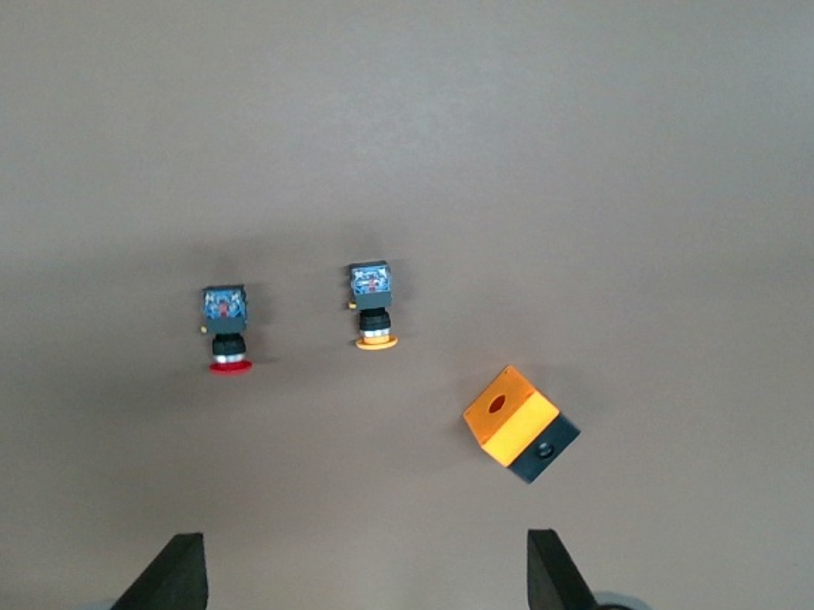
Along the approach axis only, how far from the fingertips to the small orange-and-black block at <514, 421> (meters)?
~0.325 meters.
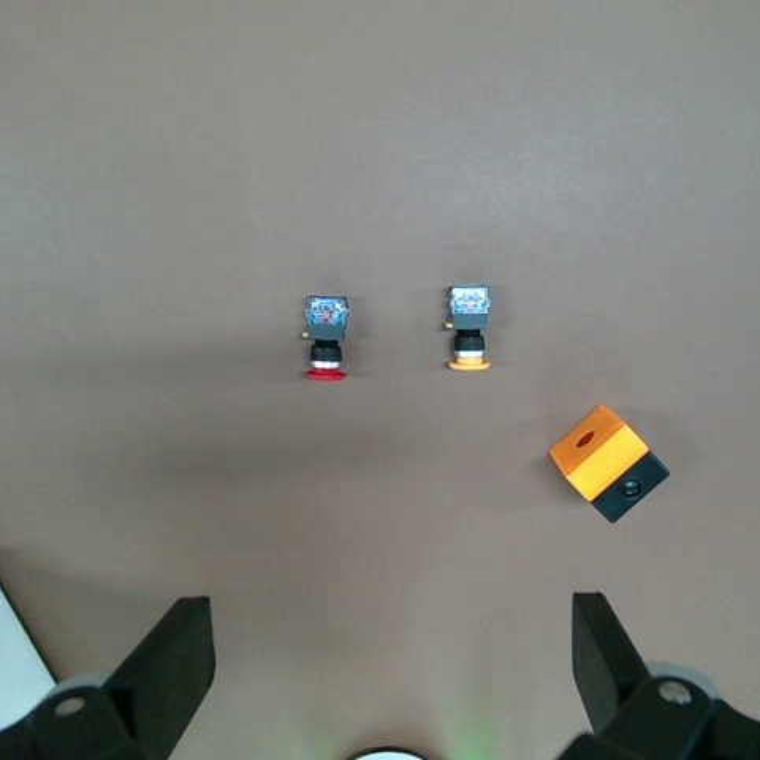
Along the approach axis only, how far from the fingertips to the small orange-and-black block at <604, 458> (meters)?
~0.373 meters.
